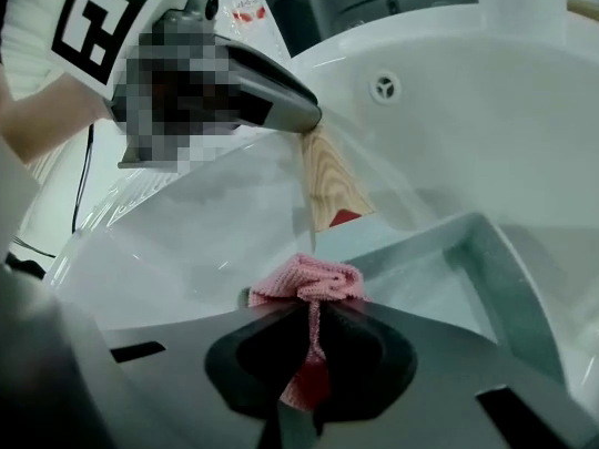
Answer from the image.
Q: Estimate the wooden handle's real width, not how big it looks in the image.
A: roughly 0.035 meters
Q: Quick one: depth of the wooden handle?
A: 0.112 meters.
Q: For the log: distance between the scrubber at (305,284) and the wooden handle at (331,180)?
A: Somewhere around 0.072 meters.
